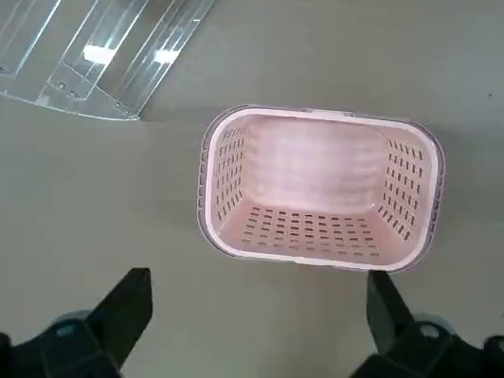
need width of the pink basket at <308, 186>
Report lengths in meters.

0.198 m

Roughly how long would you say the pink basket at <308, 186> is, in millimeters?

298 mm

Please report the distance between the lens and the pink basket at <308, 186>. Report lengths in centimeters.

63.0 cm

